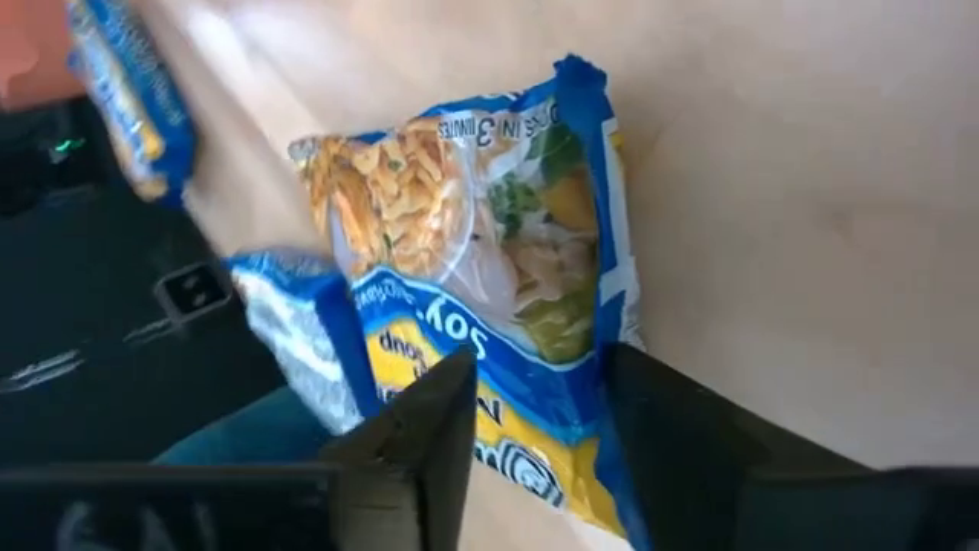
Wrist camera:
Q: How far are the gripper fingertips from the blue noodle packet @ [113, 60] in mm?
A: 365 millimeters
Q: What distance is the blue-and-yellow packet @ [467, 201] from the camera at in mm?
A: 107 millimeters
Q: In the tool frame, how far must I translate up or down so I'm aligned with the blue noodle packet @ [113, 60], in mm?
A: 77 millimeters up
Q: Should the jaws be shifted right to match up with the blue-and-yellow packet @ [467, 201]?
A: No
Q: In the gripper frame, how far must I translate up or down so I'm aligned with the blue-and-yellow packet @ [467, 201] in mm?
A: 34 millimeters up
